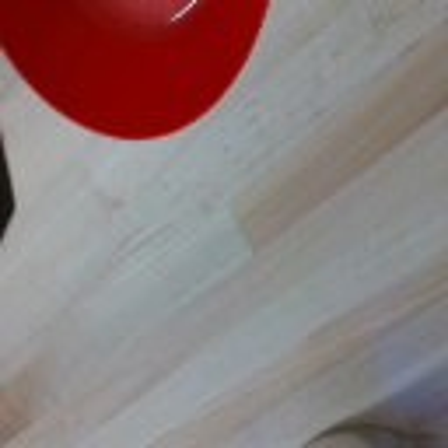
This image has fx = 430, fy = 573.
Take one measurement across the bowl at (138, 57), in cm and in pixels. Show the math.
Physical size ≈ 8.9 cm
Edge pixels: (19, 70), (239, 70)
Apparent size = 239 − 19 = 220 px
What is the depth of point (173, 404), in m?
0.32
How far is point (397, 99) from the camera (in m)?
0.23
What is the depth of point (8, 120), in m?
0.23
